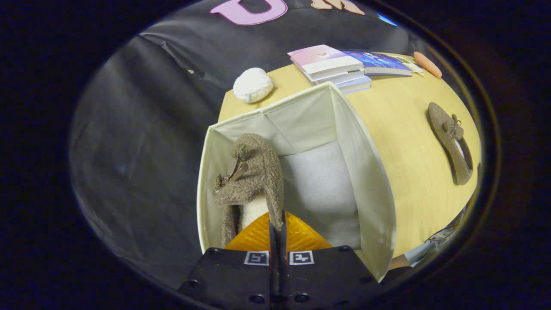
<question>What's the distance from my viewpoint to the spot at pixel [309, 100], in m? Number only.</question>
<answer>0.161</answer>
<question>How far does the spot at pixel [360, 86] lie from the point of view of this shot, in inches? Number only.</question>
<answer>11.6</answer>
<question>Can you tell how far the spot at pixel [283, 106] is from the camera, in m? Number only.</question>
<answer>0.168</answer>
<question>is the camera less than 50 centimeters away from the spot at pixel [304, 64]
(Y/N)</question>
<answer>Y</answer>
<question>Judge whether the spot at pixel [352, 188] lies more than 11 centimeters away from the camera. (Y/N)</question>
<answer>Y</answer>
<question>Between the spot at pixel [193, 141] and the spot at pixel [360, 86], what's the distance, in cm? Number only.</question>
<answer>64.3</answer>
